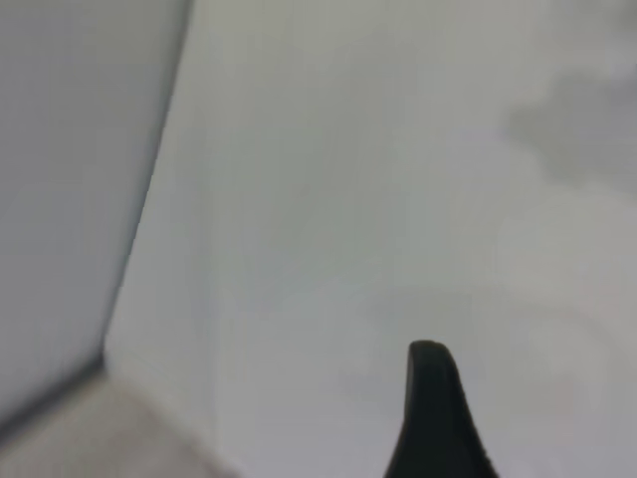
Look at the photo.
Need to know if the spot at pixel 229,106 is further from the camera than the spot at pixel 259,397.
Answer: No.
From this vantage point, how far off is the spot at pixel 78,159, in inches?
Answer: 16.8 inches.
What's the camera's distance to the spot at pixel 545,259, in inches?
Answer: 14.7 inches.
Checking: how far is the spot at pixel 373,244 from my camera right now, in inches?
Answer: 16.9 inches.
